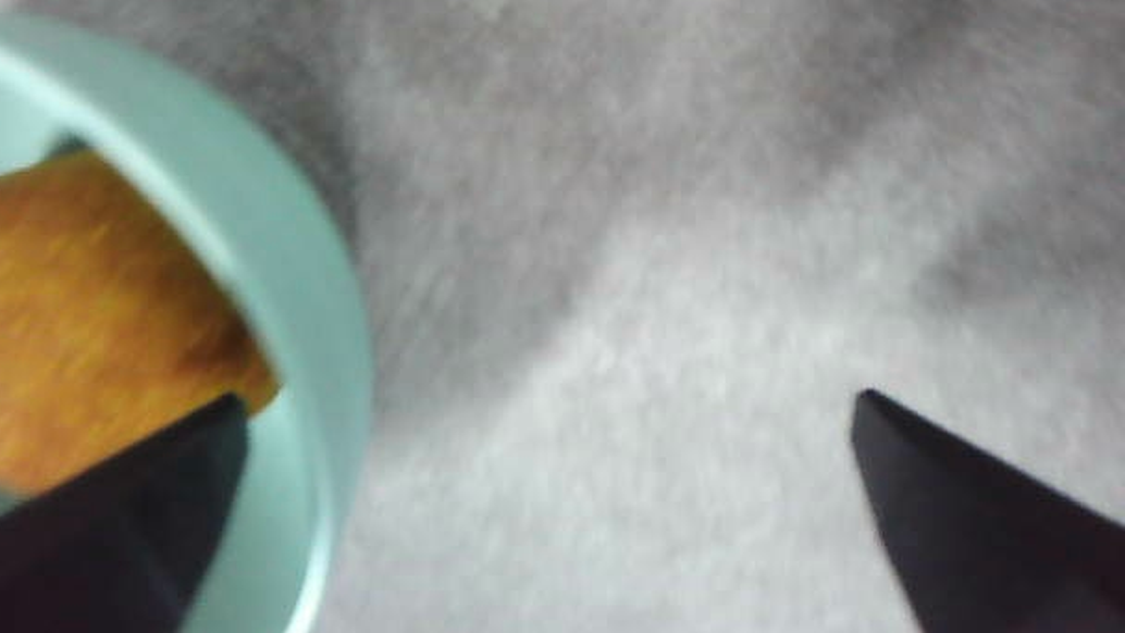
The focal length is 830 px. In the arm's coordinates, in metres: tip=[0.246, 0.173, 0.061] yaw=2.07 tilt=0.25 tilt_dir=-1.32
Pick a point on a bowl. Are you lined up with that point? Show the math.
Bowl: pixel (34, 86)
Going straight down, the gripper lands at: (598, 320)
Gap right in the picture ≈ -0.056 m
Gap up in the picture ≈ 0.050 m
Picture right, in the arm's axes = (cos(yaw), sin(yaw)) = (cos(2.07), sin(2.07)) = (-0.479, 0.878)
Picture up, in the arm's axes = (-sin(yaw), cos(yaw)) = (-0.878, -0.479)
Move = gap right × picture right + gap up × picture up = -0.056 × (-0.479, 0.878) + 0.050 × (-0.878, -0.479) = (-0.017, -0.073) m
Target = tip + move = (0.246, 0.173) + (-0.017, -0.073) = (0.229, 0.100) m
Distance to move = √((-0.017)² + (-0.073)²) = 0.075 m
Lined up (within 0.02 m)? 0.075 ≥ 0.02, so no
